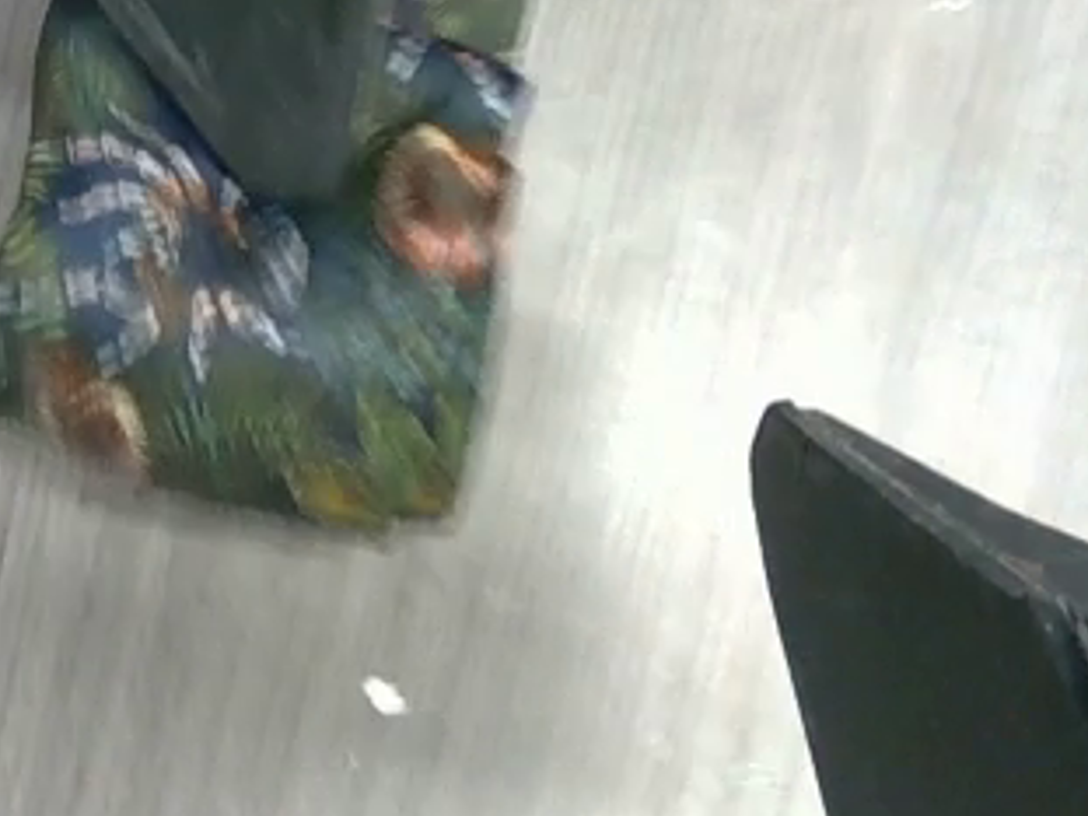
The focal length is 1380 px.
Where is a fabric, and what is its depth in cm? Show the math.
Pixel: (225, 348)
Edge pixels: (13, 219), (493, 299)
Size in the image = sqrt((493 - 13)^2 + (299 - 219)^2) = 487 px
True size ≈ 5.7 cm
Distance = focal length * true size / size in the image = 1380 * 5.7 / 487 = 16.2 cm
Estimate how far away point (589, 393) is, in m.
0.20
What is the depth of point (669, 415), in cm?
20.3
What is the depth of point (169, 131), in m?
0.16
